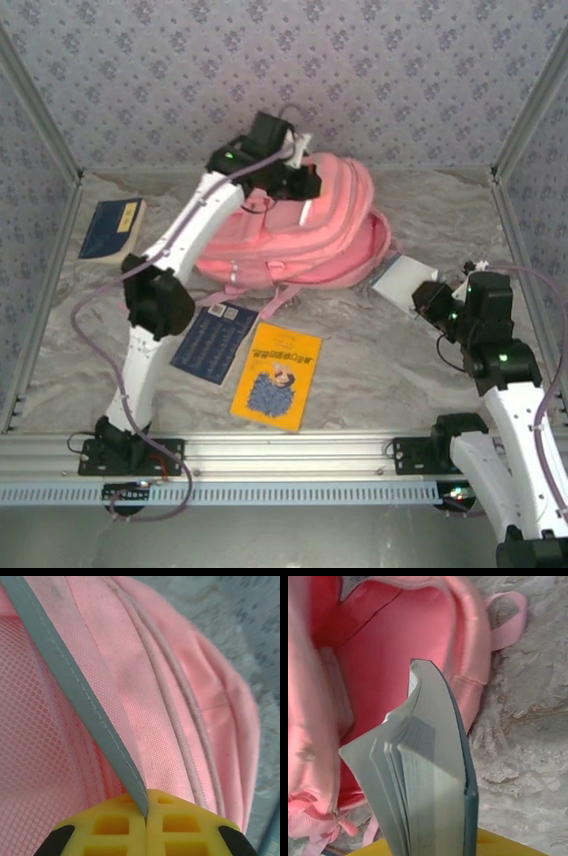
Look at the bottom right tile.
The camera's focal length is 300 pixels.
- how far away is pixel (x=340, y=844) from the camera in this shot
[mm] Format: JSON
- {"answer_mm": 450}
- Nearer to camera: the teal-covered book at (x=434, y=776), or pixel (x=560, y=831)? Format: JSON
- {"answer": "teal-covered book at (x=434, y=776)"}
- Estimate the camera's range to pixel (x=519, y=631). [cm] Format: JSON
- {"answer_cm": 32.3}
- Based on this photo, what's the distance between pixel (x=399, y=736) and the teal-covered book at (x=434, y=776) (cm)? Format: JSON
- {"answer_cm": 1.1}
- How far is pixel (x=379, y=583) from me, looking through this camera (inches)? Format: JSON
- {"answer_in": 15.8}
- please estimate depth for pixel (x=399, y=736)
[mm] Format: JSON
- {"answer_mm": 61}
